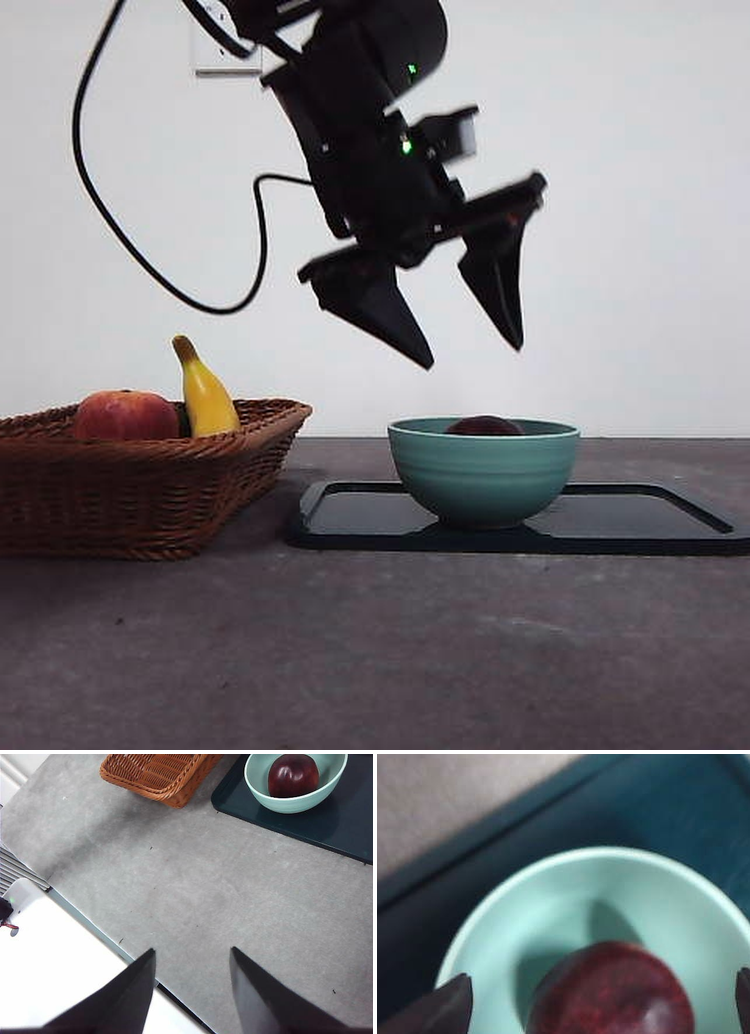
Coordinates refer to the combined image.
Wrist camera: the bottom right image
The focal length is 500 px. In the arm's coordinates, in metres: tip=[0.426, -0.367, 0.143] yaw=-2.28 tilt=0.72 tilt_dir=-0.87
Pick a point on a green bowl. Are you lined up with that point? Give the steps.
Green bowl: pixel (709, 932)
Where the gripper would land if lowered straight down: (586, 1004)
Error right in the image ≈ 0.050 m
Error up in the image ≈ 0.030 m
Image right, in the arm's axes = (cos(yaw), sin(yaw)) = (cos(-2.28), sin(-2.28)) = (-0.651, -0.759)
Image up, in the arm's axes = (-sin(yaw), cos(yaw)) = (0.759, -0.651)
Move = error right × image right + error up × image up = 0.050 × (-0.651, -0.759) + 0.030 × (0.759, -0.651) = (-0.010, -0.057) m
Goal = tip + move = (0.426, -0.367) + (-0.010, -0.057) = (0.416, -0.424) m
Distance to move = √((-0.010)² + (-0.057)²) = 0.058 m
Lined up (within 0.02 m)? 0.058 ≥ 0.02, so no
